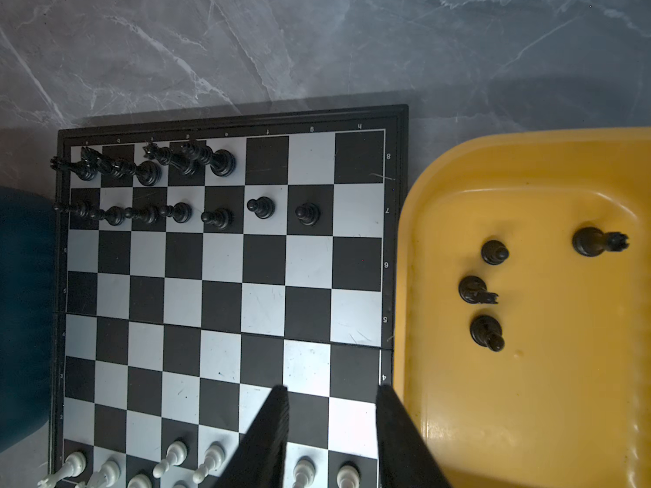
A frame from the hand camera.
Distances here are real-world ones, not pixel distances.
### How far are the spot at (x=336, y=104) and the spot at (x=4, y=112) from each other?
About 37.3 cm apart.

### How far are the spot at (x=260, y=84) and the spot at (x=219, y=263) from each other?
About 14.5 cm apart.

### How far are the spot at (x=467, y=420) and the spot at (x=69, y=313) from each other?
About 34.4 cm apart.

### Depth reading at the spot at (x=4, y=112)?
I'd say 32.2 cm.

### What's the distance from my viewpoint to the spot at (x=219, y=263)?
23.6 cm or so.

